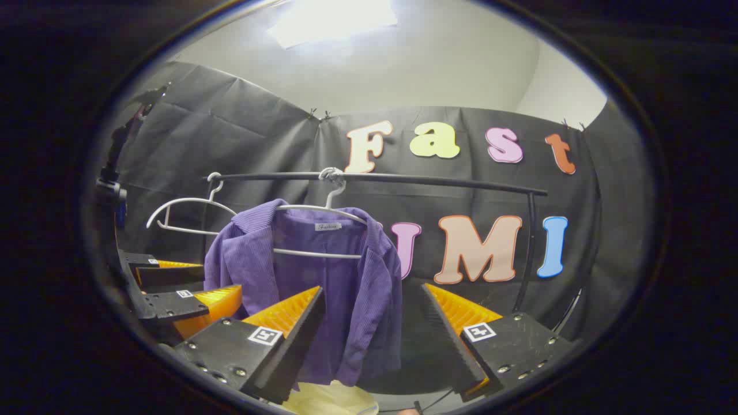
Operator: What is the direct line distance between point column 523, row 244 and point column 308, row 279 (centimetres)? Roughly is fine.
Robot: It comes to 80 centimetres.
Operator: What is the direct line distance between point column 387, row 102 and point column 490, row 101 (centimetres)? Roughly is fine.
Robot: It comes to 71 centimetres.
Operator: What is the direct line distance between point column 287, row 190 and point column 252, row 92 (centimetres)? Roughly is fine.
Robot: It comes to 66 centimetres.
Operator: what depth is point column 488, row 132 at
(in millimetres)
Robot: Looks like 735 millimetres.
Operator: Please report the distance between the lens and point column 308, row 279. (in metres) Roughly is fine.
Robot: About 0.30 metres from the camera.
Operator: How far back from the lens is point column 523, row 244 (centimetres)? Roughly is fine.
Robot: Around 56 centimetres.
